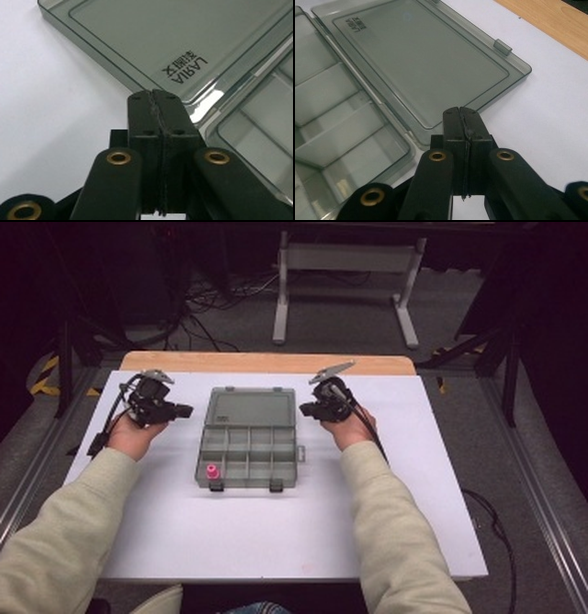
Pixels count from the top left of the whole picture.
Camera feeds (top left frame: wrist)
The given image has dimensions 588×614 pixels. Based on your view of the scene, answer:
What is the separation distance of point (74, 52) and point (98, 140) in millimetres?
64

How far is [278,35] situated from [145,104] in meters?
0.152

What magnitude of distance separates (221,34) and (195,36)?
0.020m

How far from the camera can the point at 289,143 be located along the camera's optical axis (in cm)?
16.8

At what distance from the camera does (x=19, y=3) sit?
195 millimetres

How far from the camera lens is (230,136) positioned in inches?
6.88

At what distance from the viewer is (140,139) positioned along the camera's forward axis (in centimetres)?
8.4

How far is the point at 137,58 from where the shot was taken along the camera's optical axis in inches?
7.36

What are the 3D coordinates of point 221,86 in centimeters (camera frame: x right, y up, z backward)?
(4.8, 1.5, -18.5)

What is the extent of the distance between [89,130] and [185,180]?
90mm

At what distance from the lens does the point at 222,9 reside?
8.64 inches

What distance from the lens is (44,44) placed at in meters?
0.184

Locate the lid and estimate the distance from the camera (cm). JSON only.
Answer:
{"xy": [194, 22], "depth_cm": 20.9}

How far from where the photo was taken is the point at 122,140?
93 mm

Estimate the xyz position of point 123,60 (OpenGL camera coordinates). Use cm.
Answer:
(-1.6, 3.2, -18.5)

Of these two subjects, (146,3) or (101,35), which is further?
(146,3)

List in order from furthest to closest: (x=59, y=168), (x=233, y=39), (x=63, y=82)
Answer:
(x=233, y=39) > (x=63, y=82) > (x=59, y=168)

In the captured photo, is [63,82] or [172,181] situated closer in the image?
[172,181]
